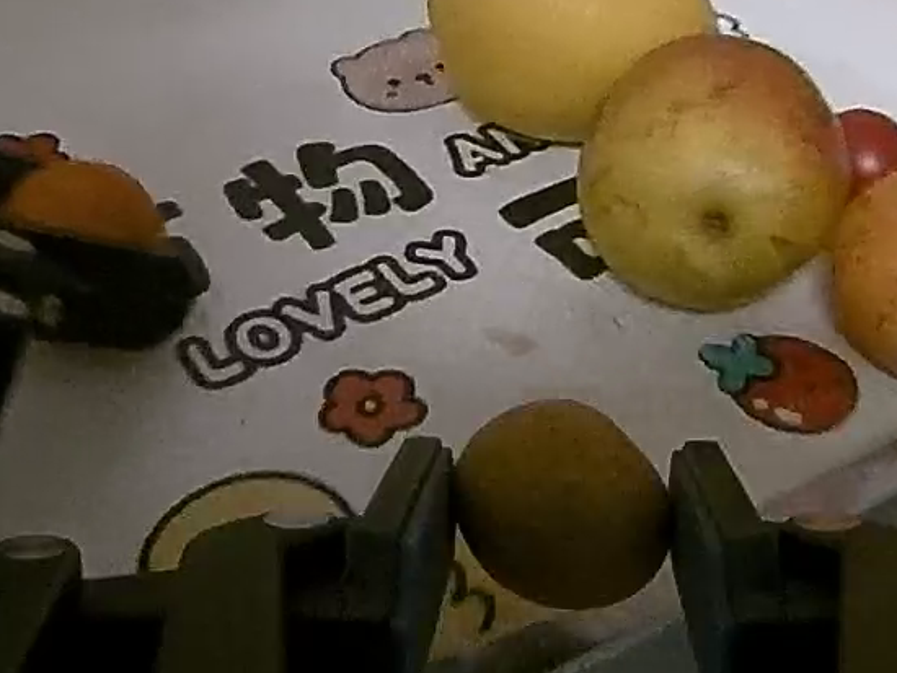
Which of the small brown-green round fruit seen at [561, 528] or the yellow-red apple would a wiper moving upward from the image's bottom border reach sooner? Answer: the small brown-green round fruit
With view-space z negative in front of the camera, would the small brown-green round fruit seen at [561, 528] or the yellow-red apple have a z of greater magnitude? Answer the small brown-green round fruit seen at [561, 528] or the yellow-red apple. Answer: the yellow-red apple
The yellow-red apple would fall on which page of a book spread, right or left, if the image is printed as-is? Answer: right
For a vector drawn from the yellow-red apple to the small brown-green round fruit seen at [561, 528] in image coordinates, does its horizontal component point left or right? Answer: left
